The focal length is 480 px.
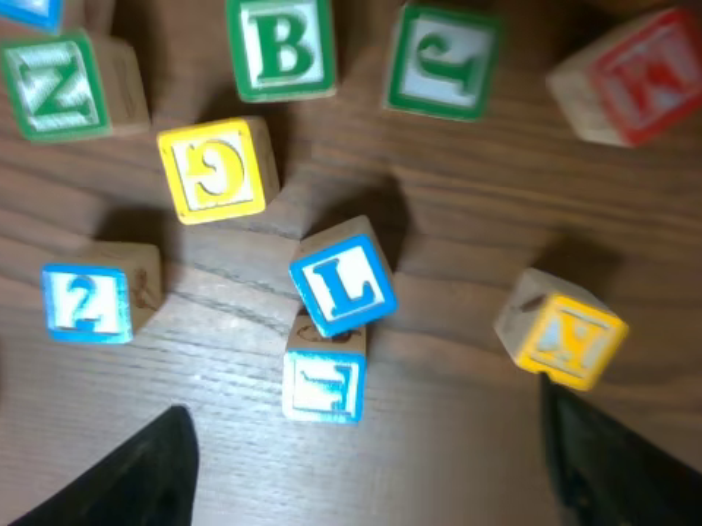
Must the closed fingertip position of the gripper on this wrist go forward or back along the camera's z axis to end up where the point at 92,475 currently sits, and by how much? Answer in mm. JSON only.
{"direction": "back", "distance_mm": 26}

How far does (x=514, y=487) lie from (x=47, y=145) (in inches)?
9.92

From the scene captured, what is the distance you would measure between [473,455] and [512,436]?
0.067ft

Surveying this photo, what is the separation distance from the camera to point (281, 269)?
19.5 cm

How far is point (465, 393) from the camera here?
211 mm

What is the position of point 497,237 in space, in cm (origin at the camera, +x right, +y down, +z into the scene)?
(5.9, -1.0, 18.9)

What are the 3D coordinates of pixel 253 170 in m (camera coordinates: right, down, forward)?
(-0.031, -0.030, 0.152)

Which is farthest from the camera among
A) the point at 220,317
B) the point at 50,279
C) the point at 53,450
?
the point at 53,450

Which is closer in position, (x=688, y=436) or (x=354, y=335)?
(x=354, y=335)

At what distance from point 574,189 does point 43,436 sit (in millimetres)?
260

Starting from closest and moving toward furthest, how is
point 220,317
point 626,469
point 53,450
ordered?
1. point 626,469
2. point 220,317
3. point 53,450

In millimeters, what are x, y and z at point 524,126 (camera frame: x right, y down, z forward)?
(65, -51, 175)

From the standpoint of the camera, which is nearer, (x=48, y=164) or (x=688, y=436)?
(x=48, y=164)

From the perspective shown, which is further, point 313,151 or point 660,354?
point 660,354

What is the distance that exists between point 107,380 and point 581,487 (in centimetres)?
19.9

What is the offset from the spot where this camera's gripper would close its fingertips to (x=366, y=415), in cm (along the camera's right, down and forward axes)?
(0.7, 3.5, 12.1)

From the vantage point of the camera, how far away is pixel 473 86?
14.3 cm

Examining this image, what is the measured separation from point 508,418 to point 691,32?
0.161 m

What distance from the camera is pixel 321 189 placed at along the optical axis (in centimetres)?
18.4

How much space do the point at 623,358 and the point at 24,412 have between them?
0.272 metres

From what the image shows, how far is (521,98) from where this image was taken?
0.172 m

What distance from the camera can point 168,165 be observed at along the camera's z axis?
0.152 metres

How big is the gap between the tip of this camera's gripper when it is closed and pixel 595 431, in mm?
44

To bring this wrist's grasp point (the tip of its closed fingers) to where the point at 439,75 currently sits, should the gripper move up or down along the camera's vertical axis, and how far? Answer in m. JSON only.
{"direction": "up", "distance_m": 0.091}

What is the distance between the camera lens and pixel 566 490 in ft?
0.281

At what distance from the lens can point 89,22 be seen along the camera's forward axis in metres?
0.155

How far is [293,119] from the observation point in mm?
176
